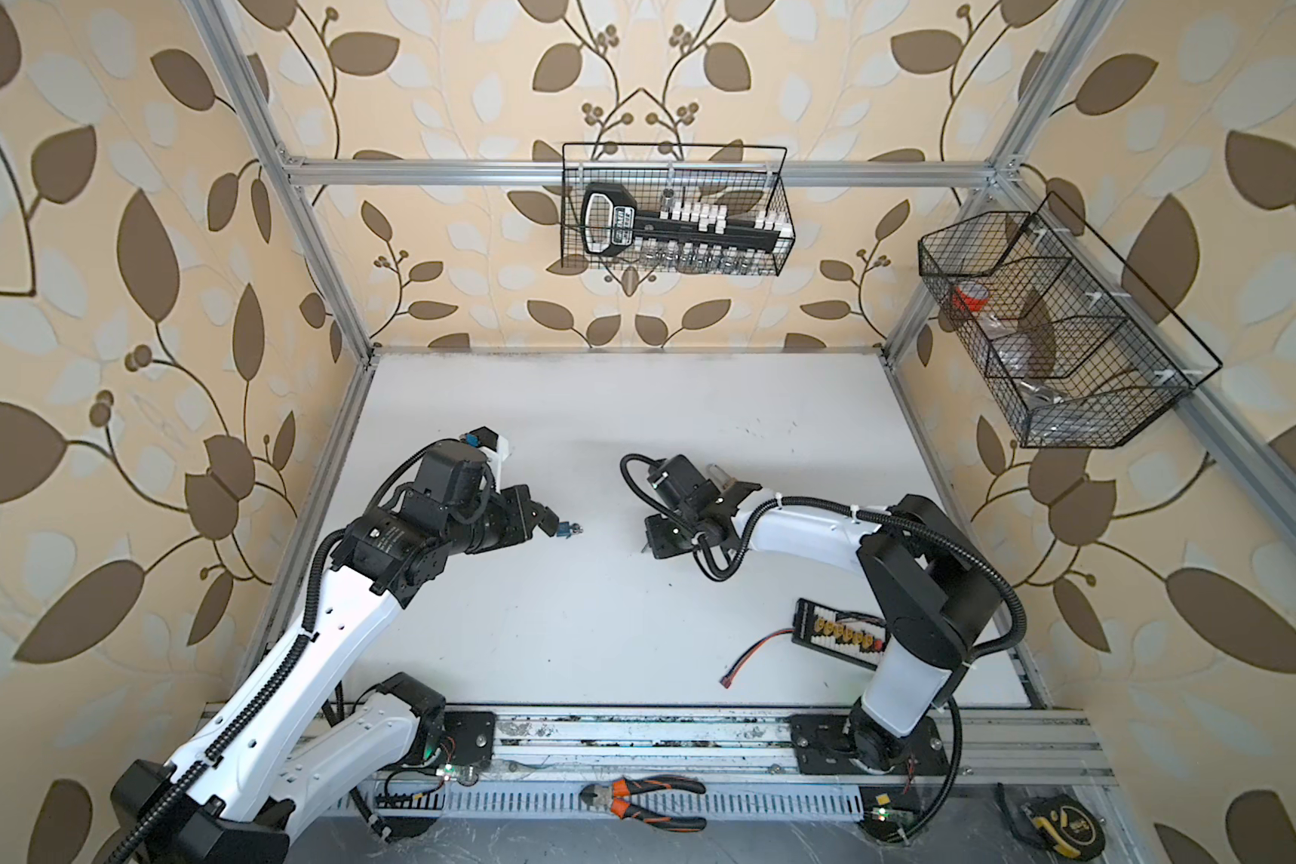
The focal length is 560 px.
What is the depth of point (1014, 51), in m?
0.81
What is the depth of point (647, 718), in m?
0.78
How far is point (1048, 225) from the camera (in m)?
0.81
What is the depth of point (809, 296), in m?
1.16
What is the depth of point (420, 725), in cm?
64.1
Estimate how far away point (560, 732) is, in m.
0.77
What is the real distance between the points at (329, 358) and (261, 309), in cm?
25.8
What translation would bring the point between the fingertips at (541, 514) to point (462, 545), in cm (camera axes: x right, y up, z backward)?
-6.9, -0.3, 15.3
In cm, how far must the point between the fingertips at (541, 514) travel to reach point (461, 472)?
21.2
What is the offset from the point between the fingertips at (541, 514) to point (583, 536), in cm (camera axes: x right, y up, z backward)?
5.3, -7.7, -20.7
